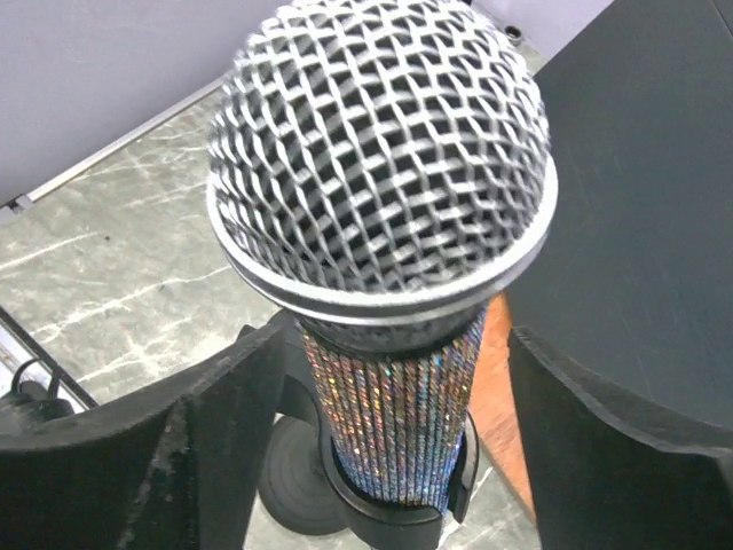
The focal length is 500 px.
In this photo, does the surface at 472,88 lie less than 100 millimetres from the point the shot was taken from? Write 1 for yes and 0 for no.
1
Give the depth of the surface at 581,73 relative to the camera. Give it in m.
0.447 metres
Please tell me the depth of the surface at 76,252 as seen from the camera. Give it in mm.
503 millimetres
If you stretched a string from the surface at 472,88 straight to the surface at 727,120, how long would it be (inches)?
14.1 inches
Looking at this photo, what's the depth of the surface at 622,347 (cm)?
38.5 centimetres
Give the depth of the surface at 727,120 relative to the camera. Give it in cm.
33.0 centimetres
